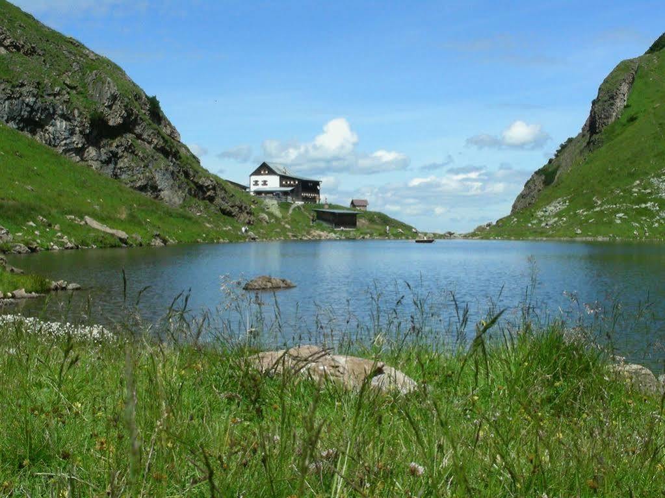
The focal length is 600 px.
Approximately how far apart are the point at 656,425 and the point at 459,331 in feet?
12.2

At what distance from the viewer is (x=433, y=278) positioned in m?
45.2

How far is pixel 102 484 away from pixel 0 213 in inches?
2516

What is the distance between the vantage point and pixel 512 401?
7.07 m

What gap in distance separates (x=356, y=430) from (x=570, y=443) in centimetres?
194

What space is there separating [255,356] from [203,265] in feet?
157

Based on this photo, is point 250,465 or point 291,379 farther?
point 291,379

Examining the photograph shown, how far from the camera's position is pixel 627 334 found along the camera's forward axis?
18.0 meters

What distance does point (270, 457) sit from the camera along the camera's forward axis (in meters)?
3.98

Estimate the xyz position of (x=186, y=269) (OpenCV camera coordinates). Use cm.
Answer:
(-1208, 172, 4938)

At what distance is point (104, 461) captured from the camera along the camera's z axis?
4324mm

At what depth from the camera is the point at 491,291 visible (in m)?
34.7

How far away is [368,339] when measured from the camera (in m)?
13.8

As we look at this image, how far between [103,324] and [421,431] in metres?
20.5

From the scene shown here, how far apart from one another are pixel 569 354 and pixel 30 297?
27866 mm

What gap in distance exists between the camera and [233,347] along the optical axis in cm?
825

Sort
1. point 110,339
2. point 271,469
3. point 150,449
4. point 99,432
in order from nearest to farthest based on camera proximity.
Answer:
point 150,449, point 271,469, point 99,432, point 110,339

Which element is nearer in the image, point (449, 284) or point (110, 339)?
point (110, 339)

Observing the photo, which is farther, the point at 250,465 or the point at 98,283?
the point at 98,283

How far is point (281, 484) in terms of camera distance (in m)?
3.93

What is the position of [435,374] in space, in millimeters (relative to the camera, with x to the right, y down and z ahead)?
(1515, 1849, 8766)

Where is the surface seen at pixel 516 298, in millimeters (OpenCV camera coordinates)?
(9668, 2596, 31422)

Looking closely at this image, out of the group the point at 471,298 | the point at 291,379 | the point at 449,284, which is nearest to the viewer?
the point at 291,379
